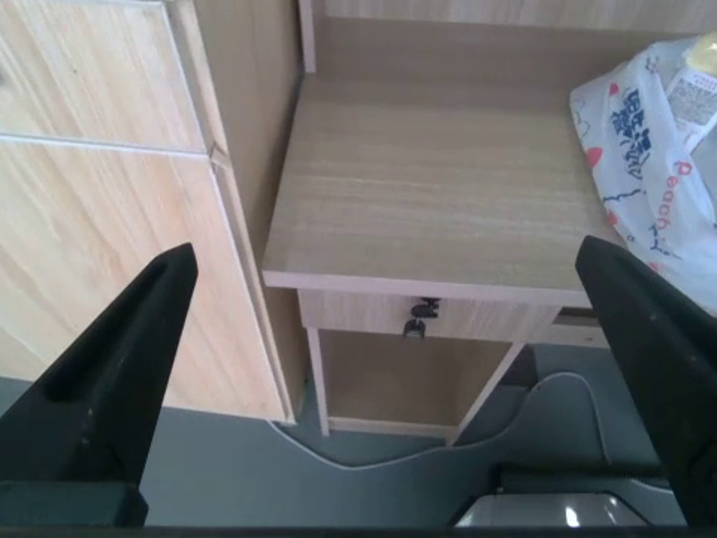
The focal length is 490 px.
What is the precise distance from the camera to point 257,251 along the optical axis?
0.572m

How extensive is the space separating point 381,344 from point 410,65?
24.08 inches

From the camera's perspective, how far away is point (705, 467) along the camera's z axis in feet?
0.283

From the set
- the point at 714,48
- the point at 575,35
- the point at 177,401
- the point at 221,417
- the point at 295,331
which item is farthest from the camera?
the point at 221,417

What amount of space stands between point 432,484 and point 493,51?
84.4cm

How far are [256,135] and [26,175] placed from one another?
9.03 inches

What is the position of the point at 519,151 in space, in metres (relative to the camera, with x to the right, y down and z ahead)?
(0.192, -0.140, 0.606)

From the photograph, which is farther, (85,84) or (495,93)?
(495,93)

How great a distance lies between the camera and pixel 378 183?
0.566 meters

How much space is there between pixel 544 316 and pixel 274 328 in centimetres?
36.7

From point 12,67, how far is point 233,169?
0.615 feet

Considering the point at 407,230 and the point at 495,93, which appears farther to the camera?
the point at 495,93

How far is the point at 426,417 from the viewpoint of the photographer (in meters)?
1.024

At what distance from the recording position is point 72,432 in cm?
7.3

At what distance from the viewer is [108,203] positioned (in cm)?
49.5

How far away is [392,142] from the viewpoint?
1.986 feet

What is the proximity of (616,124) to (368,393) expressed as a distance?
2.276 feet

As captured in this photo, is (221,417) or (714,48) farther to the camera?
(221,417)

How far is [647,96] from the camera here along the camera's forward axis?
524mm

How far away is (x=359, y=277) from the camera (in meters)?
0.492

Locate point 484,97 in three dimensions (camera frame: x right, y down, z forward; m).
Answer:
(0.165, -0.225, 0.663)

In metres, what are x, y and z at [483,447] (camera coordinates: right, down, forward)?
(0.274, 0.398, 1.103)

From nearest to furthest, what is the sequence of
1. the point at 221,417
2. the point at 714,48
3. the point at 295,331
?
the point at 714,48, the point at 295,331, the point at 221,417
